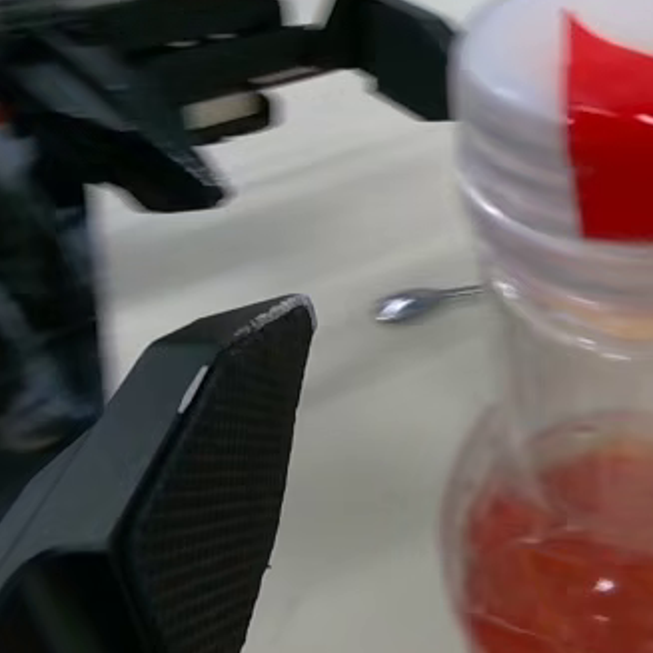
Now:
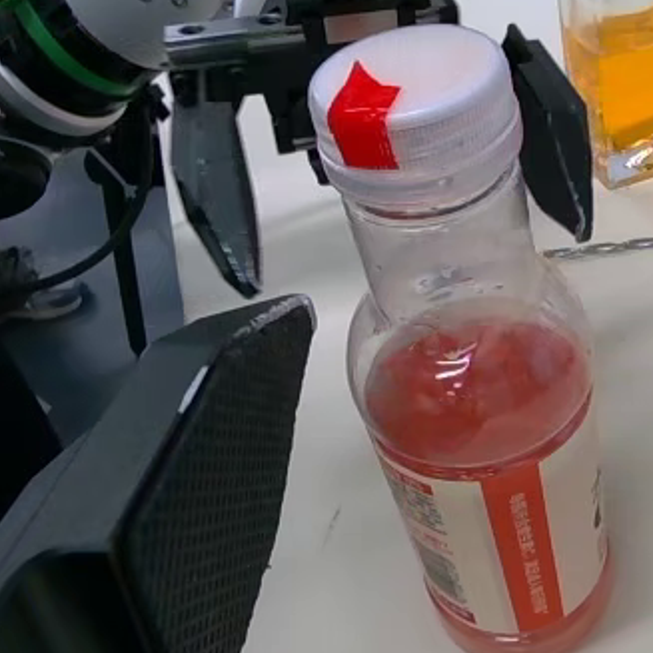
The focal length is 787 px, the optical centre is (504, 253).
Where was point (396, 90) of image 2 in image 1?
moved
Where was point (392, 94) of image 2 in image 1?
moved
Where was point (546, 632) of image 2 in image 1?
out of view
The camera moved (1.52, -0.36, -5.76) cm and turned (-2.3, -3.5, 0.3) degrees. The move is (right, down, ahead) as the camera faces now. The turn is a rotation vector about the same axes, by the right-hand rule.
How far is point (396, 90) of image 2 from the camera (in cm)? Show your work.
Match in image 1: it moved, so can't triangulate
Estimated depth ≈ 13.0 cm
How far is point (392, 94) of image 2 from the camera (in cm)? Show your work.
Match in image 1: it moved, so can't triangulate
Estimated depth ≈ 12.9 cm
